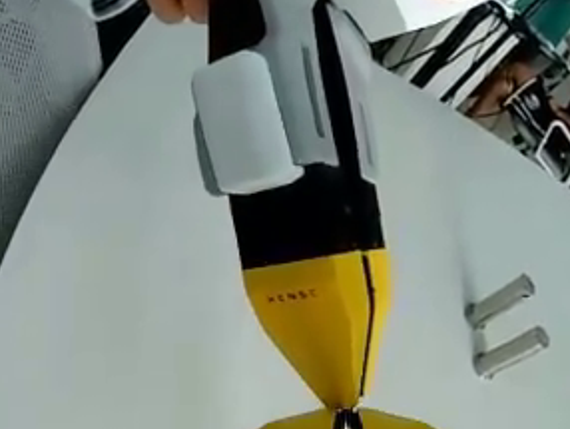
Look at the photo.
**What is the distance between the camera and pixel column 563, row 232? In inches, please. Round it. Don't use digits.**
twenty-three inches

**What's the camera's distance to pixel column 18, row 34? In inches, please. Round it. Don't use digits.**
nine inches

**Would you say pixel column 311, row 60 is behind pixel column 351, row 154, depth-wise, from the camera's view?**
no

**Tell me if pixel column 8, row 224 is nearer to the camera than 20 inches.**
yes

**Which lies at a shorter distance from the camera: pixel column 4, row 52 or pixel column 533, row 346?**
pixel column 4, row 52

